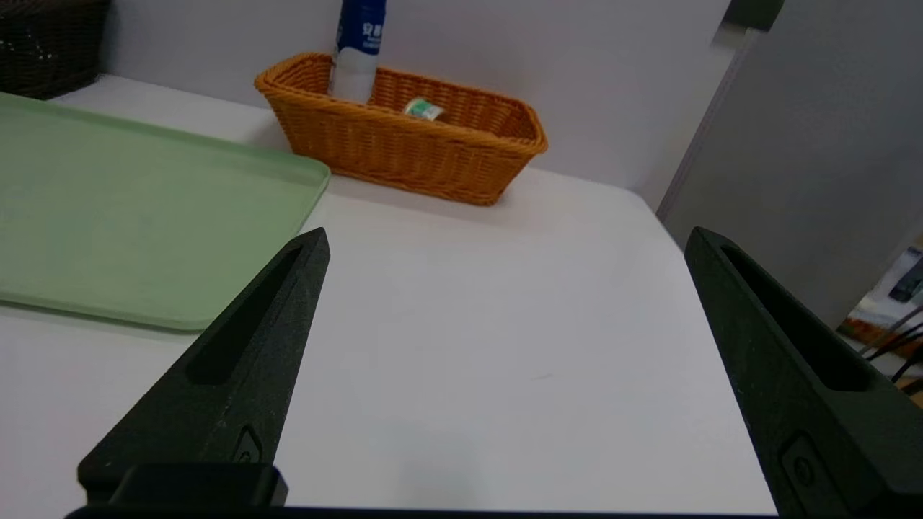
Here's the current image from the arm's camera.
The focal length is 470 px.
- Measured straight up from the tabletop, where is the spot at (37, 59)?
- 0.040 meters
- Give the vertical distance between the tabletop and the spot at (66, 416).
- 0.000 meters
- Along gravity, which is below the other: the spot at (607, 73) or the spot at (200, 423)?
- the spot at (607, 73)
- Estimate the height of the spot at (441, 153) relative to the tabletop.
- 0.054 meters
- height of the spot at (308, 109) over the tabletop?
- 0.069 meters
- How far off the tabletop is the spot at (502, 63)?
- 0.119 meters
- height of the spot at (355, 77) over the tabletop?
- 0.082 meters
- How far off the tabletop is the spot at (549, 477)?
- 0.000 meters
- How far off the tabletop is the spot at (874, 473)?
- 0.175 meters
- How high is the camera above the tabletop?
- 0.218 meters
